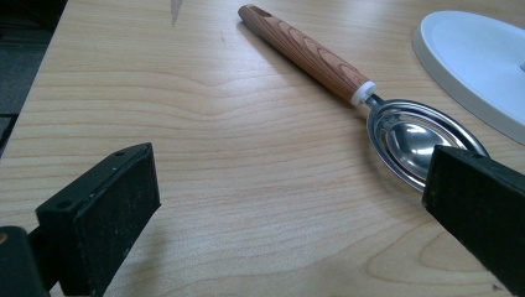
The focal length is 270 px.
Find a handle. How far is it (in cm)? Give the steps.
Location: (317, 61)
Edges: (297, 63), (313, 40)
Span in the image = sqrt((313 - 297)^2 + (63 - 40)^2) = 28 px
True span ≈ 1.9 cm
Distance = focal length * true span / span in the image = 270 * 1.9 / 28 = 18.3 cm
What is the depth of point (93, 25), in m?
0.177
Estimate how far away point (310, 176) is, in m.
0.136
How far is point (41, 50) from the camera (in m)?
0.940
